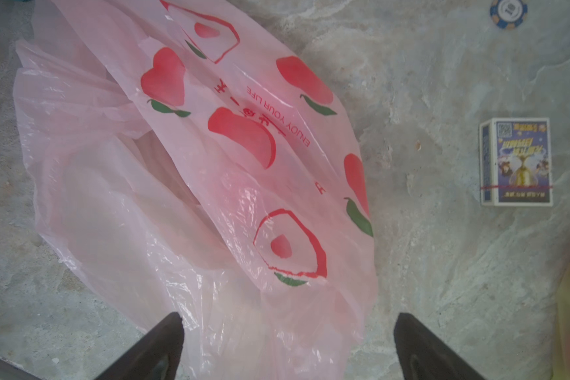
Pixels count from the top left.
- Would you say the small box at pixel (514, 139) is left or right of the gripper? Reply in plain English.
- Horizontally, the small box is offset from the gripper to the right.
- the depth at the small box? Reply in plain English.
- Seen from the camera, the small box lies at a depth of 239 mm.
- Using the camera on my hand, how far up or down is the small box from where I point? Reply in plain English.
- Looking through the wrist camera, the vertical separation between the gripper's forward line and the small box is 31 mm up.
